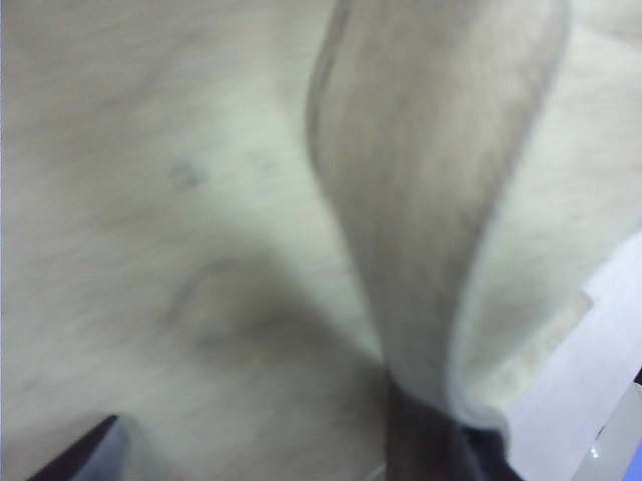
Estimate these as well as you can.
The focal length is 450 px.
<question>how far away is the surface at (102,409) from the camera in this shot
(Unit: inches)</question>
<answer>Approx. 5.7 inches.</answer>
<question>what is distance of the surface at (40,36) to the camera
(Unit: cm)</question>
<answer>Approx. 13.7 centimeters.</answer>
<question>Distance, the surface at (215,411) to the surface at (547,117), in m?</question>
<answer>Approx. 0.226 meters.</answer>
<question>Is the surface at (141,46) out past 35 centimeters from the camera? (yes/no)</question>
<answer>No.</answer>
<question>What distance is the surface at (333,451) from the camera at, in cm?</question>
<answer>Approx. 18.6 centimeters.</answer>
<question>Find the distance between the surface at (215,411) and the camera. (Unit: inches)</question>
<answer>Approx. 6.4 inches.</answer>
